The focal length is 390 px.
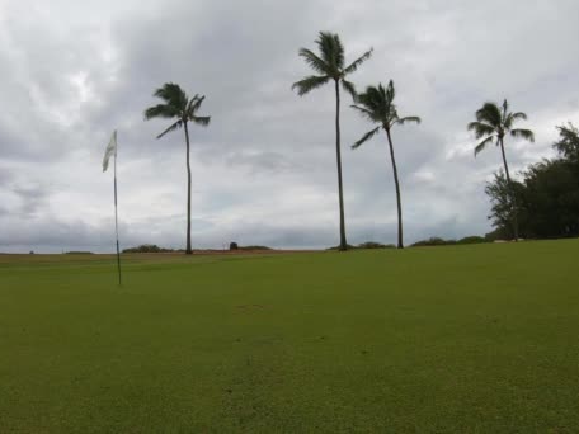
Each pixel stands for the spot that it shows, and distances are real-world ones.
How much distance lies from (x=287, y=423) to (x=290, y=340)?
1.61 m

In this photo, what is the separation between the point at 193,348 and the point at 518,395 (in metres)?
2.59

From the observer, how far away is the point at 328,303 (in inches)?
226

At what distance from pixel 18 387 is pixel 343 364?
2413 millimetres

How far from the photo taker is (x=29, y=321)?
504 centimetres

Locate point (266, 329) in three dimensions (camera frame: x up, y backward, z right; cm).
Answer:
(-125, -436, -27)

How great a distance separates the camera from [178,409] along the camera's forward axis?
2.40m

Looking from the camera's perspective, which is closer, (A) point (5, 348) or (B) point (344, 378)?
(B) point (344, 378)

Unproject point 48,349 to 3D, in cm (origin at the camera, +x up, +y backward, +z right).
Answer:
(-130, -374, -236)

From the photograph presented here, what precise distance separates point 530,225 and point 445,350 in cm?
4069

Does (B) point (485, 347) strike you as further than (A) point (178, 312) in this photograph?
No

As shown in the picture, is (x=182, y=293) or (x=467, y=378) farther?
(x=182, y=293)

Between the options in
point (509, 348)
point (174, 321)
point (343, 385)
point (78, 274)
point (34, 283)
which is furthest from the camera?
point (78, 274)

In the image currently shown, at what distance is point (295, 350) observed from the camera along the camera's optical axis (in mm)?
3503

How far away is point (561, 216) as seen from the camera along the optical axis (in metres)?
35.5

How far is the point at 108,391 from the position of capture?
2.69 metres

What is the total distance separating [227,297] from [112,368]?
3.55m

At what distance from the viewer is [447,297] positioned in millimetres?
5728

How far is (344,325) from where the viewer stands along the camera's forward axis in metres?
4.37

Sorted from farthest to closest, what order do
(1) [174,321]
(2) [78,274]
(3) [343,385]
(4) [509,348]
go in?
(2) [78,274] > (1) [174,321] > (4) [509,348] > (3) [343,385]

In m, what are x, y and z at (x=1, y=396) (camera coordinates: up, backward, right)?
(-1.25, -2.63, -1.99)

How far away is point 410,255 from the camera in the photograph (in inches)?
533

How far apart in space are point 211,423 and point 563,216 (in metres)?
41.1
